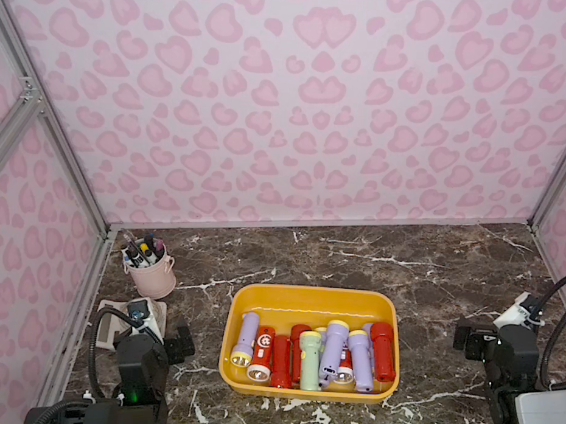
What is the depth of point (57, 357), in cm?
104.1
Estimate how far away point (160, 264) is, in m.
1.017
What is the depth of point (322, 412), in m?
0.903
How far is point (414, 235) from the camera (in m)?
1.212
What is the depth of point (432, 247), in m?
1.180
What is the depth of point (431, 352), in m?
0.986
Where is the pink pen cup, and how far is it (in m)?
(154, 281), 1.055 m
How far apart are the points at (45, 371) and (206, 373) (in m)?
0.374
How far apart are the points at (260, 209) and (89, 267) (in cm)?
48.1
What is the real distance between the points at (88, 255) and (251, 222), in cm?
44.5
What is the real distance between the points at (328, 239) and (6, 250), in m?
0.721
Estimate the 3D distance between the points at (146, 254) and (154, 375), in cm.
33.7
